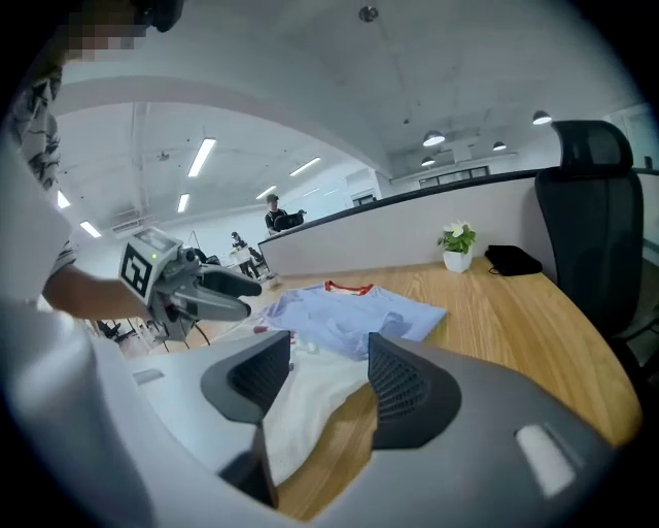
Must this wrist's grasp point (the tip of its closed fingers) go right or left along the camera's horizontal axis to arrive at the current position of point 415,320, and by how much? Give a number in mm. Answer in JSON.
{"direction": "right", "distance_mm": 178}

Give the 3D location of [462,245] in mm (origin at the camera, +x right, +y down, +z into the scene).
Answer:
(348, -30, 332)

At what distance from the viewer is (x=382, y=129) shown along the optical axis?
3424mm

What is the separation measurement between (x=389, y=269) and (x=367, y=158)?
356.0cm

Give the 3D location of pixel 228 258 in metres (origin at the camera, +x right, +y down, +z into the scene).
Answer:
(-2.398, 0.021, 3.341)

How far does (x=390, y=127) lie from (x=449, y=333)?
5.02 metres

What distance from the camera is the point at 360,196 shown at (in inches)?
201.42

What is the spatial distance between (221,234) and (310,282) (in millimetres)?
6067

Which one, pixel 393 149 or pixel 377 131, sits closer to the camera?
pixel 377 131

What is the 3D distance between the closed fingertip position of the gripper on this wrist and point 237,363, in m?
0.07

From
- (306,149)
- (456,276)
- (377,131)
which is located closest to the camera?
(456,276)

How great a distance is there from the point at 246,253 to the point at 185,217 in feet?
10.57

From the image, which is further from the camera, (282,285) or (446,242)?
(282,285)

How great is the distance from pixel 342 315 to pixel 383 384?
11.88 inches

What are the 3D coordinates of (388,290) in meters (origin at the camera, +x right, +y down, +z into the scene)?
(0.177, 0.097, 0.438)

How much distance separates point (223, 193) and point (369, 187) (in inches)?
211.60

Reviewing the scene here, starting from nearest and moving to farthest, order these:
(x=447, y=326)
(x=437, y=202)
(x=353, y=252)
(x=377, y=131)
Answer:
1. (x=447, y=326)
2. (x=437, y=202)
3. (x=353, y=252)
4. (x=377, y=131)

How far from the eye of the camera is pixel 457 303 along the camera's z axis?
276 millimetres

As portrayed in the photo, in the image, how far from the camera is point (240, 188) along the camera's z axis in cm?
525.6

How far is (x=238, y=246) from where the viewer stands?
11.658ft

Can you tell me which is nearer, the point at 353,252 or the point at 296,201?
the point at 353,252

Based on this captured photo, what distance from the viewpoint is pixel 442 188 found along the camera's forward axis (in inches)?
16.03

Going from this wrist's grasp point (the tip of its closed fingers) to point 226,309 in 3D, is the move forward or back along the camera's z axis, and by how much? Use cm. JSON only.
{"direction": "forward", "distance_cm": 5.0}

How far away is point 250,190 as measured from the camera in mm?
5697

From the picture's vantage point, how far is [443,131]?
3.35 m

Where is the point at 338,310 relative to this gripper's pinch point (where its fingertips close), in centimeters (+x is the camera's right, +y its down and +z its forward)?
(3.1, 8.6, 28.5)

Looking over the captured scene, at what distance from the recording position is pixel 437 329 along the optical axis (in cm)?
24.0
